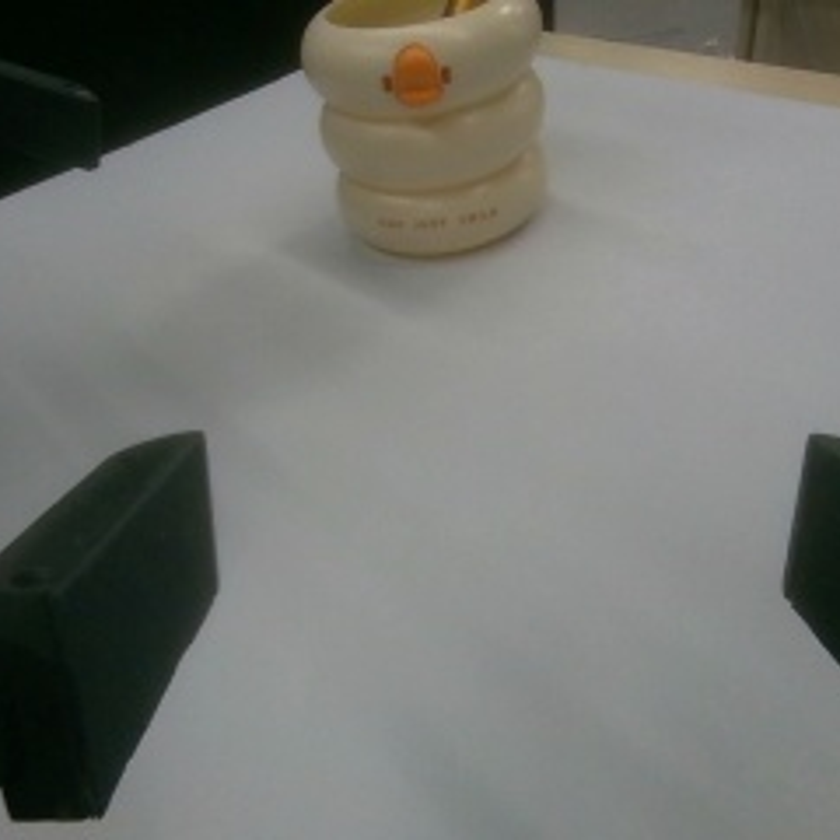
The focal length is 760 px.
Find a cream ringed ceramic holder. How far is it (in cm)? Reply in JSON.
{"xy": [432, 120], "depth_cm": 30.8}
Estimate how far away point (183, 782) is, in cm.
19.1
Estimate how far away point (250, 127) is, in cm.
50.4
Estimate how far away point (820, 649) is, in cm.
19.3
